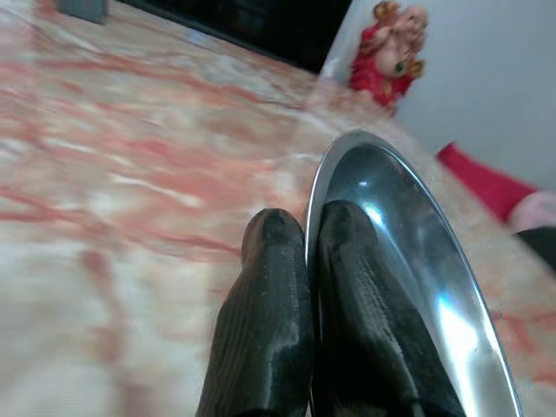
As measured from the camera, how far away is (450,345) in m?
0.199

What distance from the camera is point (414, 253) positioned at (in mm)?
208

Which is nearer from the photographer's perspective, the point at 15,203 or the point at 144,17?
the point at 15,203

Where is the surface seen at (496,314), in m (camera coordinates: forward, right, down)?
(0.340, 0.210, 0.103)

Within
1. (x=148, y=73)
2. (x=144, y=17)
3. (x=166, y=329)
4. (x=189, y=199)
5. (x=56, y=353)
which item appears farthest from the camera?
(x=144, y=17)

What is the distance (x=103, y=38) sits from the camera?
53.1 cm

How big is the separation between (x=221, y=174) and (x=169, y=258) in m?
0.129

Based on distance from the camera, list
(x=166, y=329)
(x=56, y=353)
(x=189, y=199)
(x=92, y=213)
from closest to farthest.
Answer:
(x=56, y=353)
(x=166, y=329)
(x=92, y=213)
(x=189, y=199)

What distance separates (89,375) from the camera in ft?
0.528

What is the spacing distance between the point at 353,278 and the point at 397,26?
156.6 cm

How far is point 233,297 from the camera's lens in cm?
7.0

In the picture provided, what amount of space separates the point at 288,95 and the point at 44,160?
47.6 cm

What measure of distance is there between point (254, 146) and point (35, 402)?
0.322 metres

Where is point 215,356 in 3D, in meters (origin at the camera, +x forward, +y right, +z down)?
(0.062, -0.011, 0.026)

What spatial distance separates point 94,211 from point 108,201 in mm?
15

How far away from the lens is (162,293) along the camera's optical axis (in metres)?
0.211

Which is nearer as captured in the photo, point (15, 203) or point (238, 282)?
point (238, 282)

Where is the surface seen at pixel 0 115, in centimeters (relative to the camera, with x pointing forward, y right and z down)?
(28.5, -22.7, -7.5)

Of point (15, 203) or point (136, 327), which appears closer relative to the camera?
point (136, 327)

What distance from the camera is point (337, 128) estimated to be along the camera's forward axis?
2.007 feet

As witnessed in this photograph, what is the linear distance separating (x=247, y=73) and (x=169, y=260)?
0.527m

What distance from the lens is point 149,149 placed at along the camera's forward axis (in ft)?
1.079

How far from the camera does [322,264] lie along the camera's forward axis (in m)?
0.076
